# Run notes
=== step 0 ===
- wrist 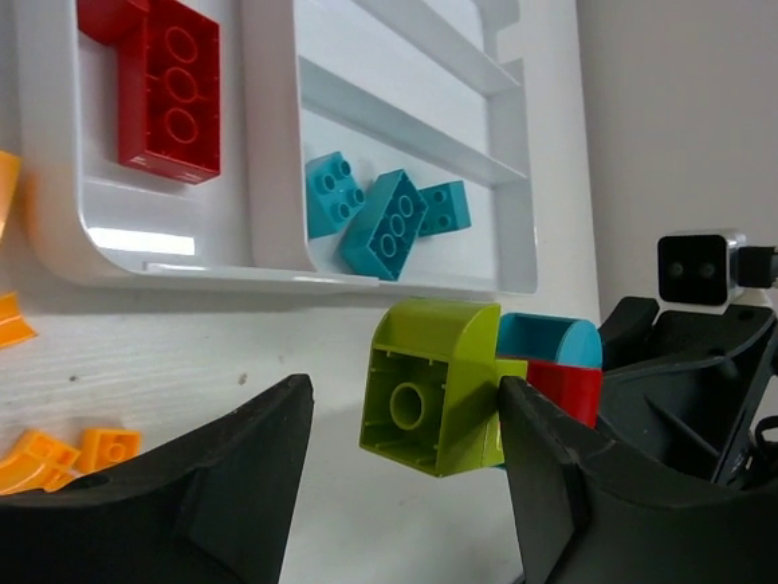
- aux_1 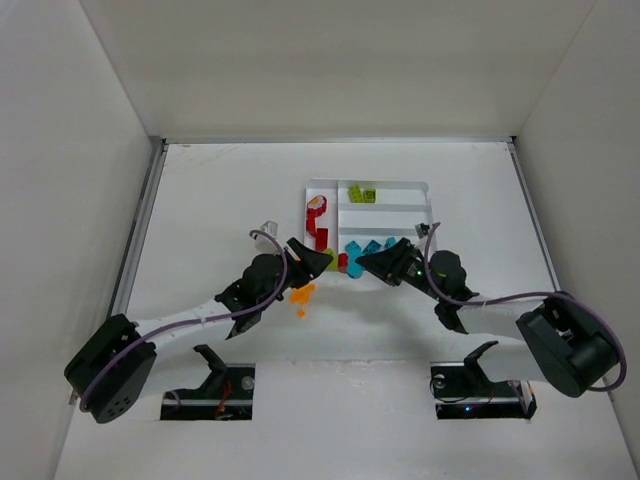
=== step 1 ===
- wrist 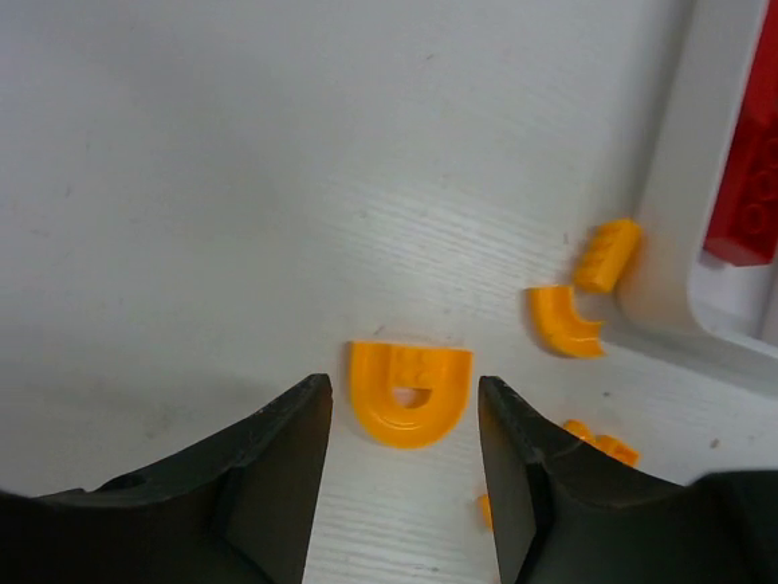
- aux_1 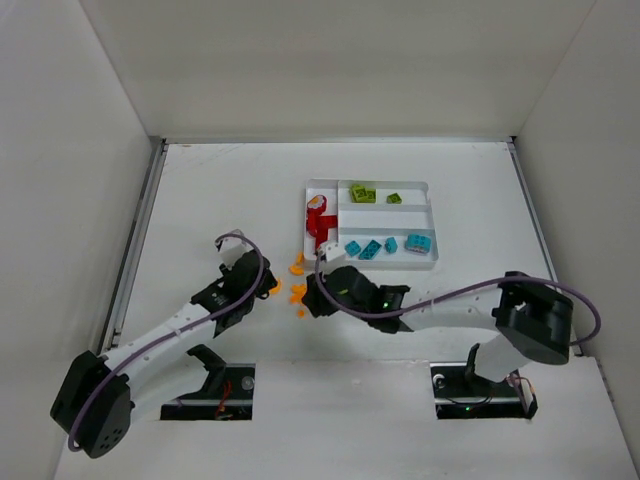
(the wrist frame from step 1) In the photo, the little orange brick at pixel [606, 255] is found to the right of the gripper.
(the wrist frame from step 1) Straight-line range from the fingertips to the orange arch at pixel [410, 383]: 4.9 centimetres.
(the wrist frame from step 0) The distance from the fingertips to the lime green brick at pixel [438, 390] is 0.8 centimetres.
